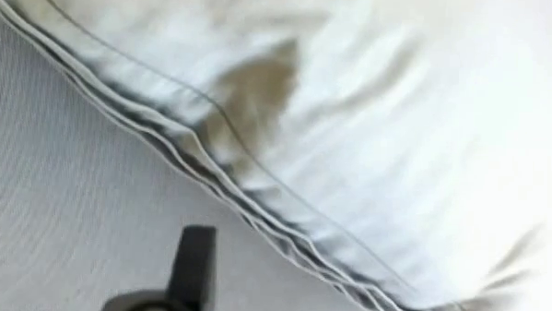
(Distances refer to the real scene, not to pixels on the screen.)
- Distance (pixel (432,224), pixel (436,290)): 44 millimetres.
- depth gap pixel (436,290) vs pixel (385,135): 53 millimetres.
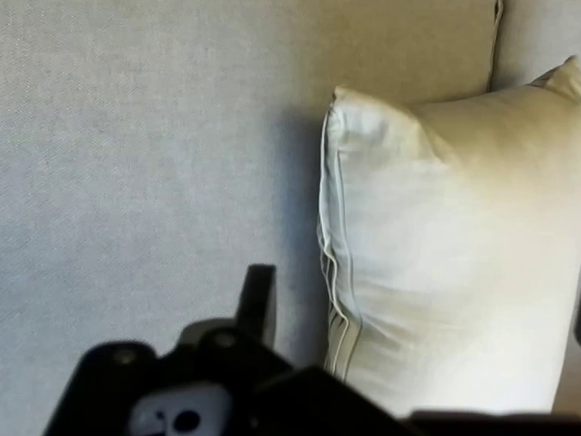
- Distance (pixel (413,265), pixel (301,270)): 120 millimetres.
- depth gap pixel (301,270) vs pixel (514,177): 94 millimetres.
